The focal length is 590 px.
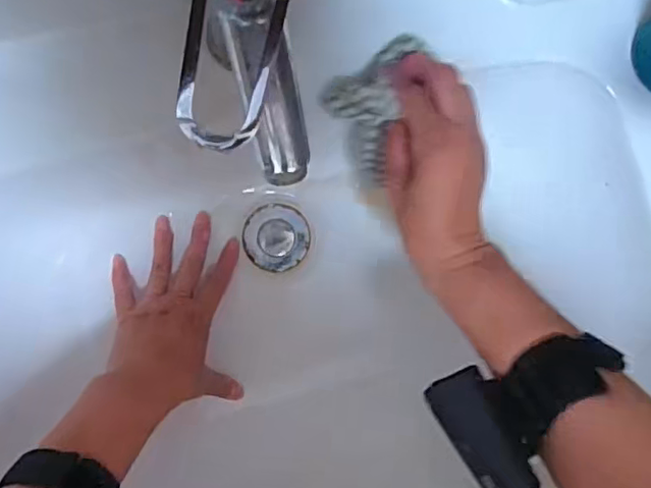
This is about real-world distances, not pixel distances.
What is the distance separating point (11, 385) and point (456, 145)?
0.360 meters

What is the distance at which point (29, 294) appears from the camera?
44.2cm

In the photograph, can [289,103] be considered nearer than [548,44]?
Yes

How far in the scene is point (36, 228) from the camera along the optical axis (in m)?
0.443

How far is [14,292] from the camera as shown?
433mm

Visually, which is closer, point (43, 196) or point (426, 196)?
point (426, 196)

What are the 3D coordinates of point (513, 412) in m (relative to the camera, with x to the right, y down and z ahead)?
(0.105, 0.093, 0.340)

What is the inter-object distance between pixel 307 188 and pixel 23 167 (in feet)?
0.782

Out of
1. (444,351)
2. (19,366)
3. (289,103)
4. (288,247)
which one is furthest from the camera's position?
(288,247)

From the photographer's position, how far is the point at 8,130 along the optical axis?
1.355 ft

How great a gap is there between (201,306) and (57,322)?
11.1 cm

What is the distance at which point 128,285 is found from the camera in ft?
1.635

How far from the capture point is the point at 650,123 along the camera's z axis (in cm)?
45.6

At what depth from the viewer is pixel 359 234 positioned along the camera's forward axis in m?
0.535

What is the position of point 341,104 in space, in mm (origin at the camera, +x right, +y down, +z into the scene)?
(11, -94, 392)

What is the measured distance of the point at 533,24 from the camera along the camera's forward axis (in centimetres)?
44.2

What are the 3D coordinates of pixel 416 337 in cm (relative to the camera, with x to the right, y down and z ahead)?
(7.5, 7.7, 49.8)

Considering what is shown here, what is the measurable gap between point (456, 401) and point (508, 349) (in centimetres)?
4.3

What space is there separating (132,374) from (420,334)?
22.9 cm

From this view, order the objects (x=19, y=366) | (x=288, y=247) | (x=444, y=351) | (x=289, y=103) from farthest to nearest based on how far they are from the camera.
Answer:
1. (x=288, y=247)
2. (x=444, y=351)
3. (x=19, y=366)
4. (x=289, y=103)

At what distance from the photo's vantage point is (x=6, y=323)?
42.8 cm

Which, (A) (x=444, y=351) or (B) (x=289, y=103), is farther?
(A) (x=444, y=351)

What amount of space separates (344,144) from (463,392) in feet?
0.848
